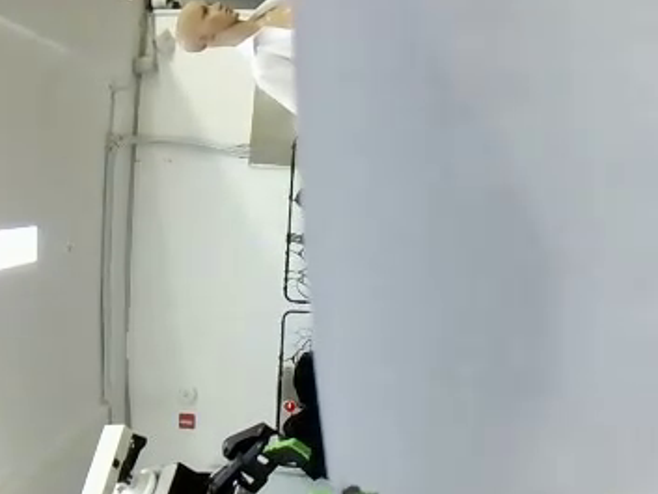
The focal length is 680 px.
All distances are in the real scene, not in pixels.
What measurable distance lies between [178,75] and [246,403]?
7.512 feet

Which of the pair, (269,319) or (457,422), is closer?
(457,422)

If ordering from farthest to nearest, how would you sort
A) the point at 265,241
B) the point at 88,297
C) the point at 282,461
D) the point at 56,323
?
1. the point at 265,241
2. the point at 88,297
3. the point at 56,323
4. the point at 282,461

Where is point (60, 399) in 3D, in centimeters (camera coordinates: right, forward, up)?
(-154.2, 357.1, -84.2)

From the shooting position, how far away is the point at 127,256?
448.1cm

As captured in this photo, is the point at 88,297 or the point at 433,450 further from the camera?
the point at 88,297

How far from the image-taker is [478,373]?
5.80 inches

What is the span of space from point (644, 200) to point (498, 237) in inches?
1.66

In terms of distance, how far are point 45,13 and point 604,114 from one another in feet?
11.55

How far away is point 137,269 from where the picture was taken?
4484 mm

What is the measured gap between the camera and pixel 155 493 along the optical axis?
550mm

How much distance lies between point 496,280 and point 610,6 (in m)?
0.07

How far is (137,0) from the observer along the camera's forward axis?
4.25 metres

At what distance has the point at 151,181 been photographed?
4456mm

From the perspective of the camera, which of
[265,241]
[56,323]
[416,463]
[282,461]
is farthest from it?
[265,241]

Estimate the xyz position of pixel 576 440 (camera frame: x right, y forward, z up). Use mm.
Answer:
(63, 158, -48)

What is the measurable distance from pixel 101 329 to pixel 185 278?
2.159 feet

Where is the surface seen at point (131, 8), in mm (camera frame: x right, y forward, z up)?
(-1334, 4279, 1650)

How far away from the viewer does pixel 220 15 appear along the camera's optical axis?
2.16m

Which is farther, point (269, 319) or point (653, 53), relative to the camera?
point (269, 319)

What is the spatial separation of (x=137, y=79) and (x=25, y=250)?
1.75 meters

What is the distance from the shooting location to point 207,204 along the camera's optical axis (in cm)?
442.3

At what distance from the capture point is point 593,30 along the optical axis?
0.15 metres
